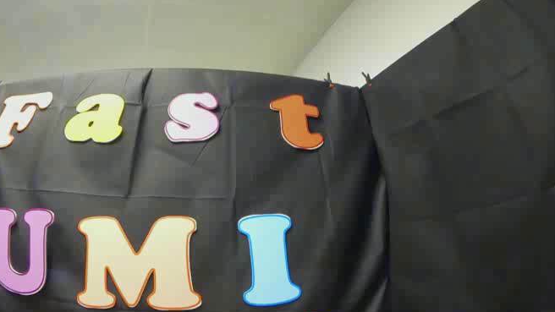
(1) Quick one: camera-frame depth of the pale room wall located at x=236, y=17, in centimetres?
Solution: Approx. 163.4 centimetres.
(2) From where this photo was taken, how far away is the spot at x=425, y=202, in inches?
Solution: Approx. 31.1 inches.
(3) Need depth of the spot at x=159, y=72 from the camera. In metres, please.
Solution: Approx. 0.881 metres.
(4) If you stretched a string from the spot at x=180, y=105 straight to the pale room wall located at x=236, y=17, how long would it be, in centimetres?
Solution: Approx. 120.2 centimetres.
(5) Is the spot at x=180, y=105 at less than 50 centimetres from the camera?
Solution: No.
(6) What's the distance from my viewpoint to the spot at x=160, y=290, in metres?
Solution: Approx. 0.537 metres.
